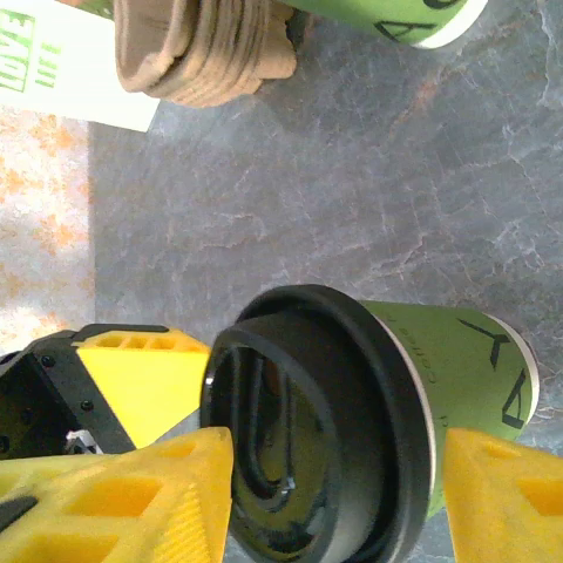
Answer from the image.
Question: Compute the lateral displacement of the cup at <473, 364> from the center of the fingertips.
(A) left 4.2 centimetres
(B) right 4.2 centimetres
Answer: (B) right 4.2 centimetres

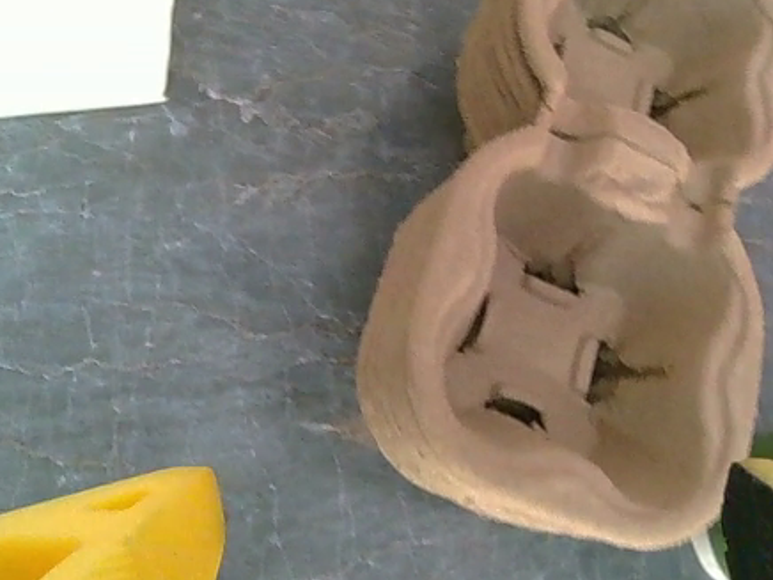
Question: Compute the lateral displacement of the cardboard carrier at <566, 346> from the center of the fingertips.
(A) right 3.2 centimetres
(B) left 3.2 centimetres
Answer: (A) right 3.2 centimetres

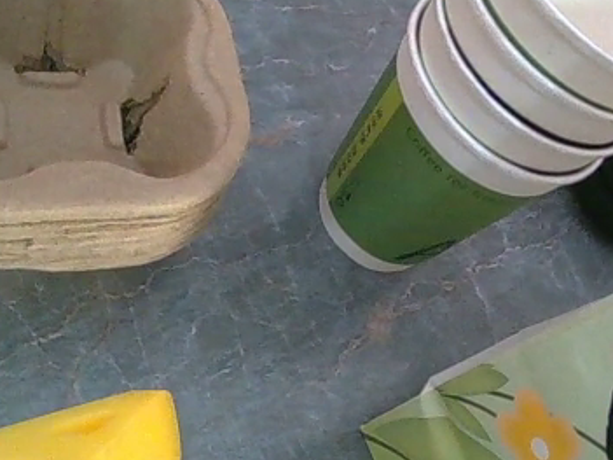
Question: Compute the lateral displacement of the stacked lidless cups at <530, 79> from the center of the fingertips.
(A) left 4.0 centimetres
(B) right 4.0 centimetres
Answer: (B) right 4.0 centimetres

